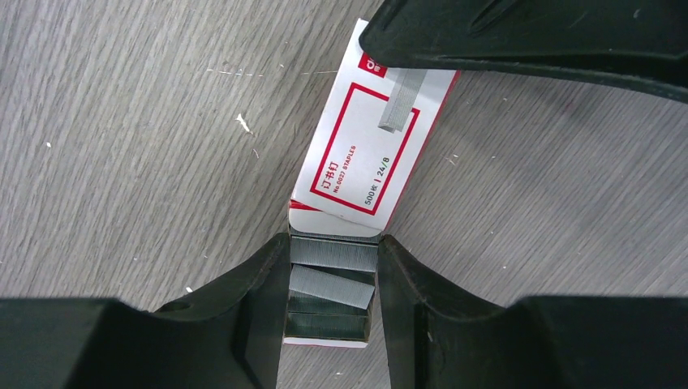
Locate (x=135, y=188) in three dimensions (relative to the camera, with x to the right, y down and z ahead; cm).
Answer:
(-8.0, -0.4, 13.8)

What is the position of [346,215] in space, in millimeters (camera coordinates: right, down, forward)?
(3, 7, 136)

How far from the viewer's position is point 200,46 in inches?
4.82

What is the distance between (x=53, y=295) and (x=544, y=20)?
0.204 m

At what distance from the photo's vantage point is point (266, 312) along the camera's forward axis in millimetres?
90

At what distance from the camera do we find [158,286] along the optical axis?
0.153m

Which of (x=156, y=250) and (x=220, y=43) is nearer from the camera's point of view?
(x=220, y=43)

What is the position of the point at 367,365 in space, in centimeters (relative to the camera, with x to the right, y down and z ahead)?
(1.4, 8.6, 18.0)

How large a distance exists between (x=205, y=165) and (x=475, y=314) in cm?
11.0

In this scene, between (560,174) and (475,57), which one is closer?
(475,57)

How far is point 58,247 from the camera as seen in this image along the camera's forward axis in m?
0.143

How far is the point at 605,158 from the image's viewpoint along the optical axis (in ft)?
0.500

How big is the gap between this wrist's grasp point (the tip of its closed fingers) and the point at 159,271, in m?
0.076

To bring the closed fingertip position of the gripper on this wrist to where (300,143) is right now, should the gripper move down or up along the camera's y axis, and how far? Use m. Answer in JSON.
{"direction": "up", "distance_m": 0.040}

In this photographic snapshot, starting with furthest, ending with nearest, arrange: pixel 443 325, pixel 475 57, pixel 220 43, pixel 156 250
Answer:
pixel 156 250 > pixel 220 43 > pixel 475 57 > pixel 443 325

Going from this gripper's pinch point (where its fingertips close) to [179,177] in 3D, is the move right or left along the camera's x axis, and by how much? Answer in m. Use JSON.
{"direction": "left", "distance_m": 0.060}

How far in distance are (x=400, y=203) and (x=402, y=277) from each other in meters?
0.060

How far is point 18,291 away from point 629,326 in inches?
7.98

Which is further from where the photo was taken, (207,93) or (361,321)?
(361,321)

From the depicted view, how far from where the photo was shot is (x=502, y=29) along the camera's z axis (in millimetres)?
90

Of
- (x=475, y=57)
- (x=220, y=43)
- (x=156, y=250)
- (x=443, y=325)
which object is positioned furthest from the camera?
(x=156, y=250)

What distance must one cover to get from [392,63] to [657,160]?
0.136 m

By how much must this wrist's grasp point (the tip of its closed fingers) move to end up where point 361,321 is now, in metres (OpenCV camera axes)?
(0.013, 0.036, 0.005)

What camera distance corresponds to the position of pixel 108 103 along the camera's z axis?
0.413 ft

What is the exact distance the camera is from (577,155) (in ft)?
0.494

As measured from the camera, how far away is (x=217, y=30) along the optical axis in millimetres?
121

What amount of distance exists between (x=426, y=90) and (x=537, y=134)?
0.189ft
